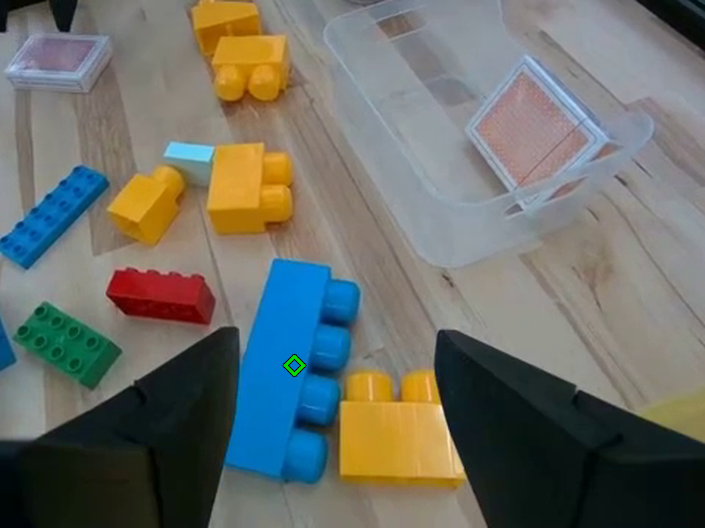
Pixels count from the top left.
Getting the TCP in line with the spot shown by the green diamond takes 1.0 centimetres left and 9.5 centimetres down.
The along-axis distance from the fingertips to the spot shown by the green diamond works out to 14.2 centimetres.
